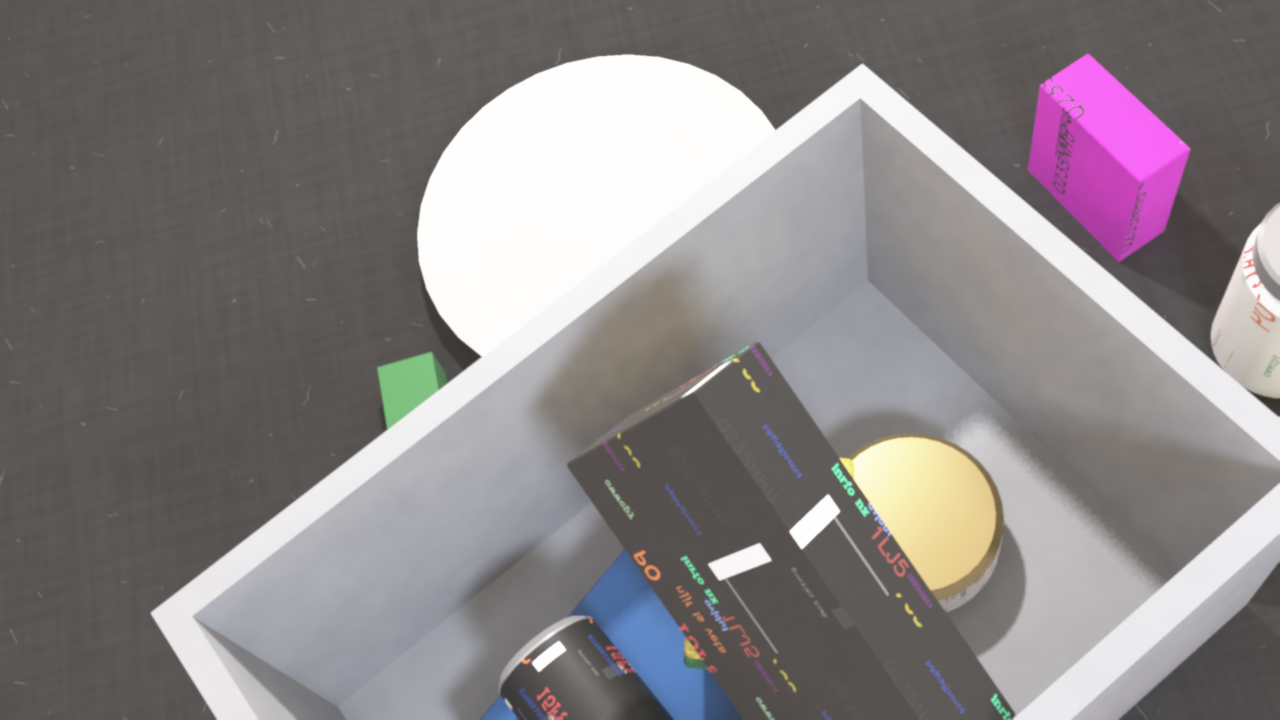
farther target (the surface at <292, 130>, the surface at <993, 558>) ... surface at <292, 130>
shallower of the surface at <1079, 719> and the surface at <1175, 545> ... surface at <1079, 719>
the box at <1105, 157> to the surface at <292, 130> straight line (centimetres) ... 48
depth reading for the box at <1105, 157> (centimetres) ... 71
